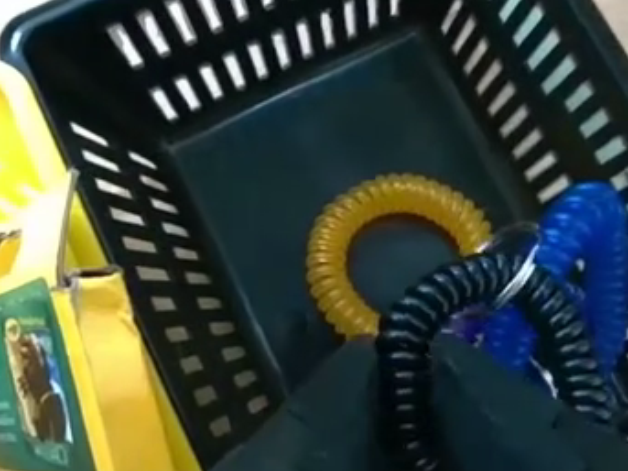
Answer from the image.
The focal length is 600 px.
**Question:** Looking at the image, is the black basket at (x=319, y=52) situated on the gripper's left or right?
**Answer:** left

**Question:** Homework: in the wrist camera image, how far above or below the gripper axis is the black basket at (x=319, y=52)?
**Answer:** 5.1 cm up

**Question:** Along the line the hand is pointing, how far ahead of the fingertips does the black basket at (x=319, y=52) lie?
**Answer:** 7.8 cm

